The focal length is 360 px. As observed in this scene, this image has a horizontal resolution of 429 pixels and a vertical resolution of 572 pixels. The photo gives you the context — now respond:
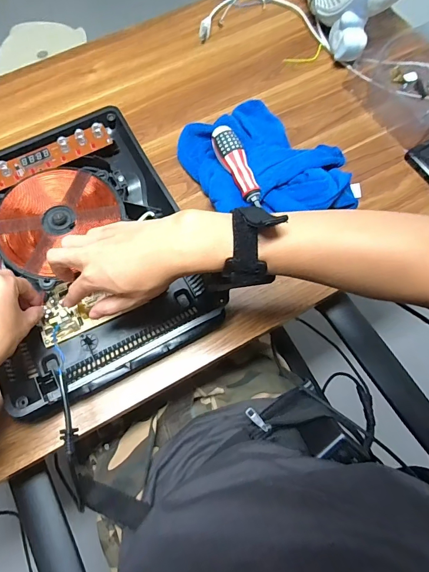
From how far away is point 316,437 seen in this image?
48.2 cm

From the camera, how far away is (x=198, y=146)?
551mm

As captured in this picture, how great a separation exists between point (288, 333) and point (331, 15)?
1.846 feet

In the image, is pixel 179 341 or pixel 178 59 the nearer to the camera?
pixel 179 341

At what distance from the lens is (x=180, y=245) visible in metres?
0.316

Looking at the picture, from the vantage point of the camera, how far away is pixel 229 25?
68.1 cm

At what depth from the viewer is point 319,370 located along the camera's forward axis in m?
0.733

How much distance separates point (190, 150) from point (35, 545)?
578 millimetres

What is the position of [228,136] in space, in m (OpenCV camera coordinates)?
(0.016, -0.201, 0.499)

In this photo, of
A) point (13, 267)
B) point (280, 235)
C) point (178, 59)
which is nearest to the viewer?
point (280, 235)

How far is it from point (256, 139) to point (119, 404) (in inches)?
16.51

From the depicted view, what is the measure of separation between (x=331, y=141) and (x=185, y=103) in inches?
9.57

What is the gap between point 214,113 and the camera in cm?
58.8

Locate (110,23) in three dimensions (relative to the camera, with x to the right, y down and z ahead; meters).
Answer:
(-0.618, -1.541, 2.090)

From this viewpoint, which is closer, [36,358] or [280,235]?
[280,235]

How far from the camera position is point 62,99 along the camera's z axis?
59.7cm

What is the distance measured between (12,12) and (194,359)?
241.8 centimetres

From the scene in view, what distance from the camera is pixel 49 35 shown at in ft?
3.401

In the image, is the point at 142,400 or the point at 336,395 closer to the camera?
the point at 142,400

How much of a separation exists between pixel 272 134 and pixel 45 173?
336 mm

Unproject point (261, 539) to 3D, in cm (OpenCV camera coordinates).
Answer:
(3.9, 22.3, 32.2)

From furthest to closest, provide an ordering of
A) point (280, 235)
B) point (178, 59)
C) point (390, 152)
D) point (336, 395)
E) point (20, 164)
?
point (336, 395) → point (178, 59) → point (390, 152) → point (20, 164) → point (280, 235)

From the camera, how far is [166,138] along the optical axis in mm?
564
